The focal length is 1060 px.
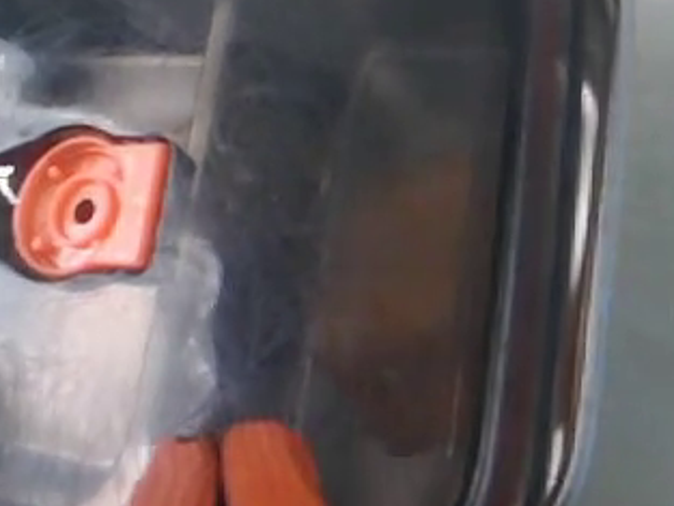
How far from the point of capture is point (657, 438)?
0.231 meters

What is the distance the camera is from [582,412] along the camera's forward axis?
0.172 metres

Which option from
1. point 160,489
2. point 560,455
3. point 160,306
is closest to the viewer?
point 160,489

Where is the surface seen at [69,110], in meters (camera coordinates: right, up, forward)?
(-0.057, 0.030, 0.221)

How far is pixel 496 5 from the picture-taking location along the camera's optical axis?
0.194m

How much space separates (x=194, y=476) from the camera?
10.2 cm

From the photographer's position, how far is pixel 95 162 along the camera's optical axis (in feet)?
0.699

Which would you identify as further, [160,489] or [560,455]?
[560,455]

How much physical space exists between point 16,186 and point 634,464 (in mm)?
141

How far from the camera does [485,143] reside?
18.9 cm

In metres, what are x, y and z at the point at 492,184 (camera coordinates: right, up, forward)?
(0.026, 0.012, 0.186)

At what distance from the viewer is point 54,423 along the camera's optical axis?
0.201 metres

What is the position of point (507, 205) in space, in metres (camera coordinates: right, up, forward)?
(0.028, 0.008, 0.182)

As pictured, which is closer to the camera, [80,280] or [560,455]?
[560,455]

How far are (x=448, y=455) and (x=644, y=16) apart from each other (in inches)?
5.23

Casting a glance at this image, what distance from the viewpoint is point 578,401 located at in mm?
172

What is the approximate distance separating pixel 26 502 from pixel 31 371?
0.083ft

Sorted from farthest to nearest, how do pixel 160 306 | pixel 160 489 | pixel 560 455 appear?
pixel 160 306 > pixel 560 455 > pixel 160 489

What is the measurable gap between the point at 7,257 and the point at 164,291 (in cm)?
3.8

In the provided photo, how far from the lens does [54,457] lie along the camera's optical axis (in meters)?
0.199
